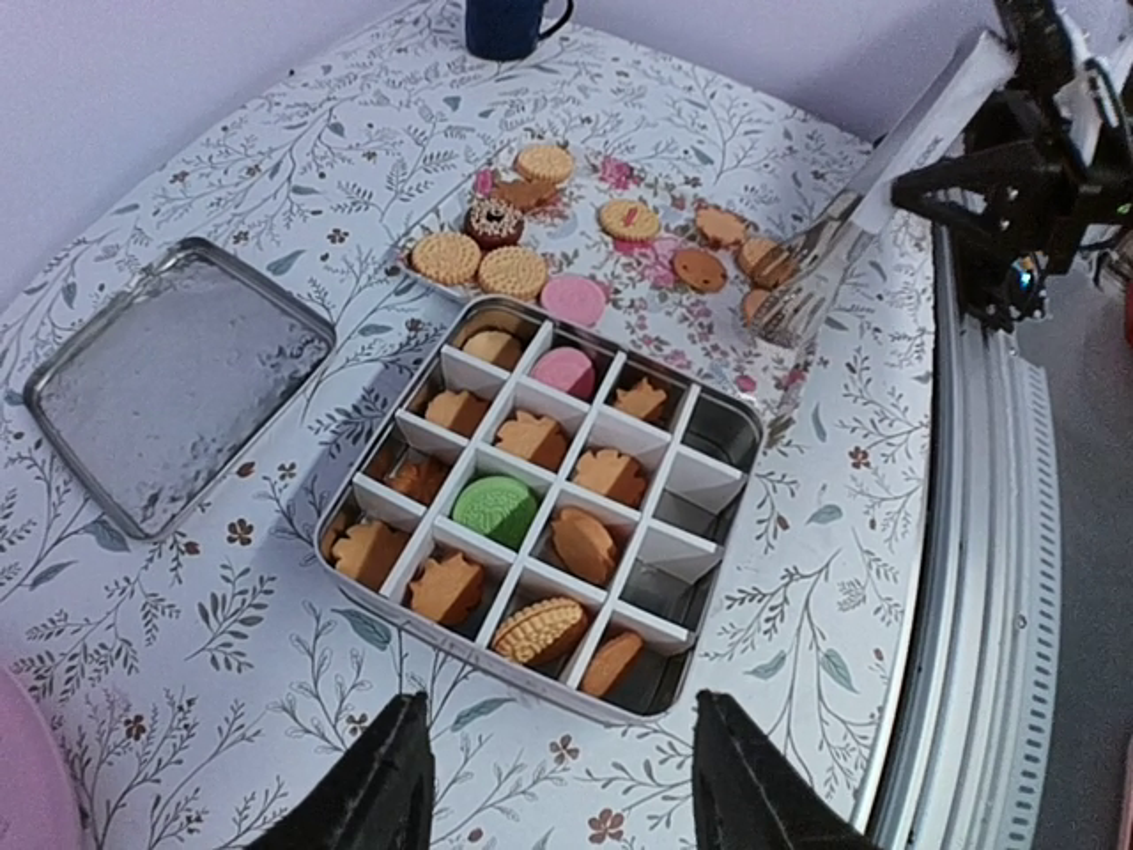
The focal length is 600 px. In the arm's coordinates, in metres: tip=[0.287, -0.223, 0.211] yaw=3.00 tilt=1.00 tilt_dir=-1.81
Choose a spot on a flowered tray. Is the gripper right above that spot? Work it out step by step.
Flowered tray: at (694, 332)
Spot straight below the gripper: (503, 737)
Error right in the picture ~ 0.122 m
Error up in the picture ~ 0.262 m
Picture right, in the arm's axes = (cos(yaw), sin(yaw)) = (cos(3.00), sin(3.00)) = (-0.990, 0.141)
Picture up, in the arm's axes = (-sin(yaw), cos(yaw)) = (-0.141, -0.990)
Move = error right * picture right + error up * picture up = 0.122 * (-0.990, 0.141) + 0.262 * (-0.141, -0.990) = (-0.158, -0.242) m
Target = tip + move = (0.287, -0.223) + (-0.158, -0.242) = (0.129, -0.465) m
Distance to move = sqrt((-0.158)**2 + (-0.242)**2) = 0.289 m
Lined up (within 0.02 m)? 0.289 >= 0.02, so no
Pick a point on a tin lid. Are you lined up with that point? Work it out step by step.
Tin lid: at (183, 367)
Spot straight below the gripper: (503, 737)
Error right in the picture ~ -0.225 m
Error up in the picture ~ 0.204 m
Picture right, in the arm's axes = (cos(yaw), sin(yaw)) = (cos(3.00), sin(3.00)) = (-0.990, 0.141)
Picture up, in the arm's axes = (-sin(yaw), cos(yaw)) = (-0.141, -0.990)
Move = error right * picture right + error up * picture up = -0.225 * (-0.990, 0.141) + 0.204 * (-0.141, -0.990) = (0.194, -0.234) m
Target = tip + move = (0.287, -0.223) + (0.194, -0.234) = (0.481, -0.457) m
Distance to move = sqrt(0.194**2 + (-0.234)**2) = 0.304 m
Lined up (within 0.02 m)? 0.304 >= 0.02, so no
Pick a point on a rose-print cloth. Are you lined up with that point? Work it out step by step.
Rose-print cloth: at (202, 672)
Spot straight below the gripper: (503, 737)
Error right in the picture ~ -0.161 m
Error up in the picture ~ 0.016 m
Picture right, in the arm's axes = (cos(yaw), sin(yaw)) = (cos(3.00), sin(3.00)) = (-0.990, 0.141)
Picture up, in the arm's axes = (-sin(yaw), cos(yaw)) = (-0.141, -0.990)
Move = error right * picture right + error up * picture up = -0.161 * (-0.990, 0.141) + 0.016 * (-0.141, -0.990) = (0.157, -0.039) m
Target = tip + move = (0.287, -0.223) + (0.157, -0.039) = (0.444, -0.262) m
Distance to move = sqrt(0.157**2 + (-0.039)**2) = 0.162 m
Lined up (within 0.02 m)? 0.162 >= 0.02, so no
